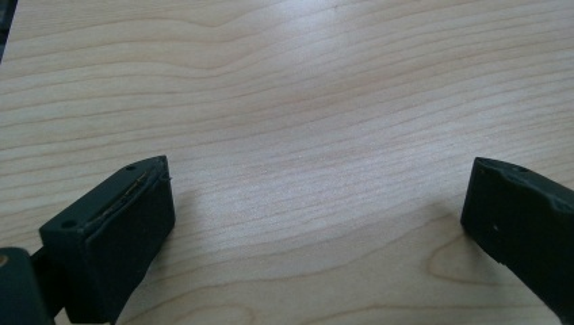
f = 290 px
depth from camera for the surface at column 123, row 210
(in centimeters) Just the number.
6.1
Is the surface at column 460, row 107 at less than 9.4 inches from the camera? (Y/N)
Y
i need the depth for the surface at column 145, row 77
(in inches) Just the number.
4.7
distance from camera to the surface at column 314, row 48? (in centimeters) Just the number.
12.6
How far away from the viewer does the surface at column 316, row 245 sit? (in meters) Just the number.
0.092
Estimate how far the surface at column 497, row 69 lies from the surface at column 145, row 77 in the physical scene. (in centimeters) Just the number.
14.5
